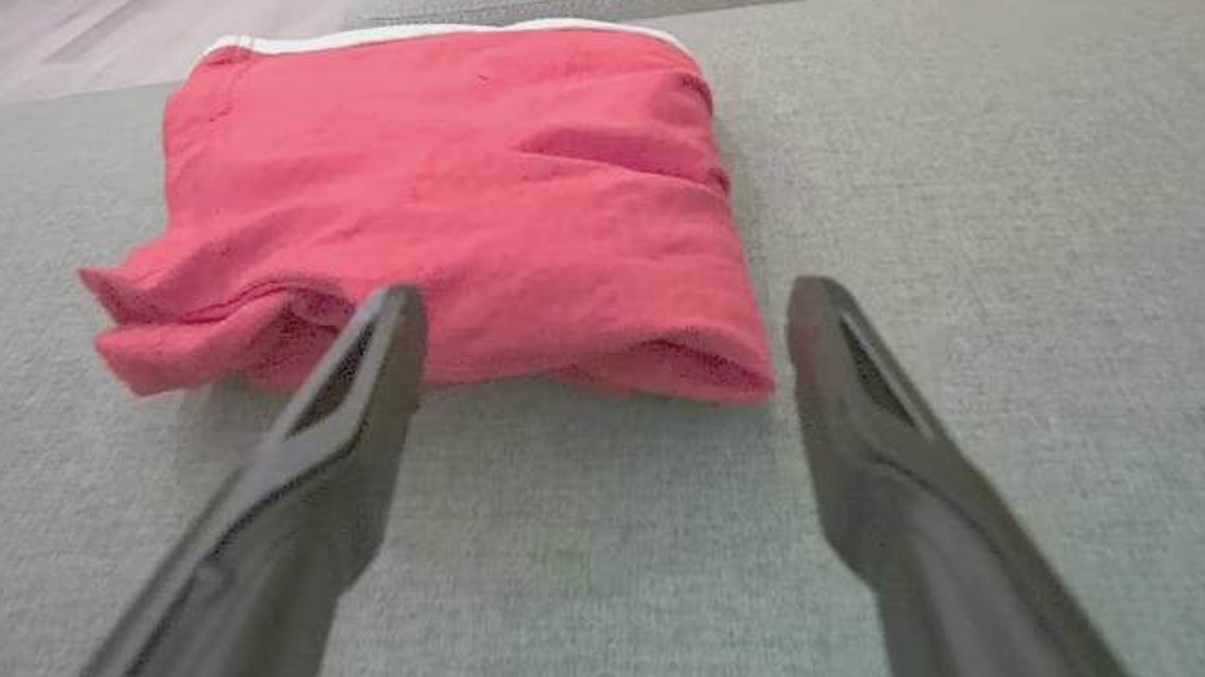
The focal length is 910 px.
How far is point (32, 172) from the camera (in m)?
0.372
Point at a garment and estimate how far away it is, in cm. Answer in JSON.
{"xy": [466, 160], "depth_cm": 20.9}
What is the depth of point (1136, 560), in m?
0.165
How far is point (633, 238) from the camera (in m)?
0.196
